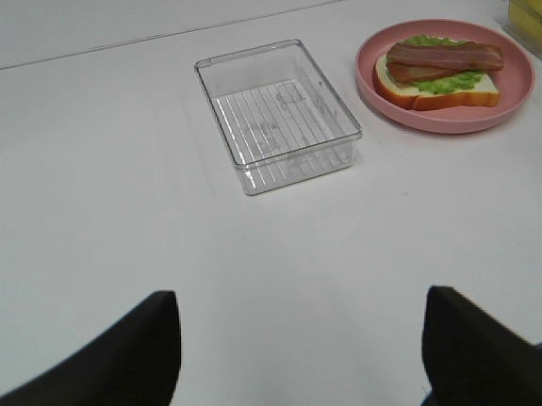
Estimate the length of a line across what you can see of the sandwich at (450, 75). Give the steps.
Physical size ~ 13.6 cm
Opposite edges: (375, 68), (491, 79)
Apparent size = sqrt((491 - 375)**2 + (79 - 68)**2) = 117 px
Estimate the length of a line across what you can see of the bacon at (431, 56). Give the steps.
Physical size ~ 13.8 cm
Opposite edges: (387, 57), (501, 56)
Apparent size = sqrt((501 - 387)**2 + (57 - 56)**2) = 114 px
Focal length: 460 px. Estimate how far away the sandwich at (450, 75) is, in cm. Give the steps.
Depth = focal length * physical size / apparent size = 460 * 13.6 / 117 = 53.5 cm
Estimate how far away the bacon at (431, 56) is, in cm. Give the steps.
Depth = focal length * physical size / apparent size = 460 * 13.8 / 114 = 55.7 cm
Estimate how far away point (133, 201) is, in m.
0.47
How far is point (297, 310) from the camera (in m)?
0.39
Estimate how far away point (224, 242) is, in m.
0.44
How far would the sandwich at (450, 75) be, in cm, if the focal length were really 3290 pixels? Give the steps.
Depth = focal length * physical size / apparent size = 3290 * 13.6 / 117 = 382.4 cm
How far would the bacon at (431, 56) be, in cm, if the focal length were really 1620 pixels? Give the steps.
Depth = focal length * physical size / apparent size = 1620 * 13.8 / 114 = 196.1 cm
